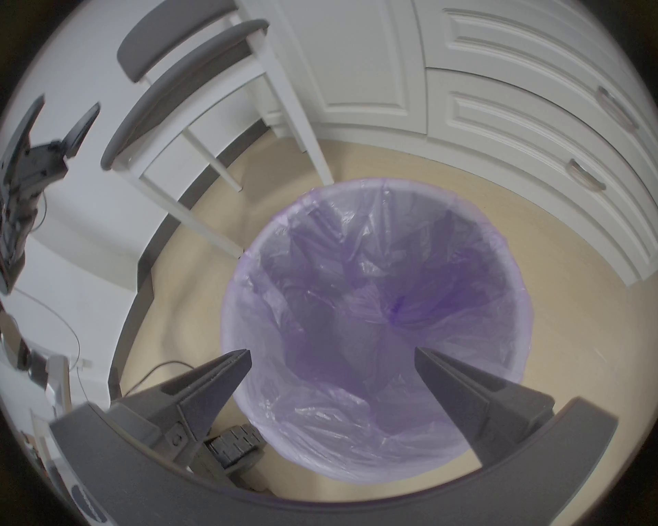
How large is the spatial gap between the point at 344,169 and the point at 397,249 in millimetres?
465

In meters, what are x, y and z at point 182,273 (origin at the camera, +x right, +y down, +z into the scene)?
(-0.614, 0.046, 0.615)

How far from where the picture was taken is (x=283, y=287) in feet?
0.589

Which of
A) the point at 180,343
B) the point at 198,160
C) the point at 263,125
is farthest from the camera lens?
the point at 263,125

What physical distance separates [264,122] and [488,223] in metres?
1.265

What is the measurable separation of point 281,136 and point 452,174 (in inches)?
33.02

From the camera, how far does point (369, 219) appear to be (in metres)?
0.159

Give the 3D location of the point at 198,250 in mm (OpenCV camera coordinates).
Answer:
(-538, -51, 633)

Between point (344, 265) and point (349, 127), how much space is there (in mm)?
577

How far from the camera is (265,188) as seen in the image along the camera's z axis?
0.638 meters

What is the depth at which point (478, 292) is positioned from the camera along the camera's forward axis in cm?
10.9

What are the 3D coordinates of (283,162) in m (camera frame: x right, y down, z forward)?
(-0.189, -0.427, 0.680)

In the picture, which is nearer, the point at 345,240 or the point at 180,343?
the point at 345,240

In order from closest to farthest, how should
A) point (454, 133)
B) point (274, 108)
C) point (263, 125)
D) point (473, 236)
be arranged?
point (473, 236)
point (454, 133)
point (274, 108)
point (263, 125)

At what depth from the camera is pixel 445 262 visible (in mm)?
137

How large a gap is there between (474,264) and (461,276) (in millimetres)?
19

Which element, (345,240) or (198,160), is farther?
(198,160)

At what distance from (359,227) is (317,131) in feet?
2.280

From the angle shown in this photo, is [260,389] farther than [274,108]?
No

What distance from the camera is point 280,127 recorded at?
0.737 metres

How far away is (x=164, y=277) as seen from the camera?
0.671 meters

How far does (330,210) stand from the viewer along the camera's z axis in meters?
0.164

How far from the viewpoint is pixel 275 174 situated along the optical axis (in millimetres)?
657
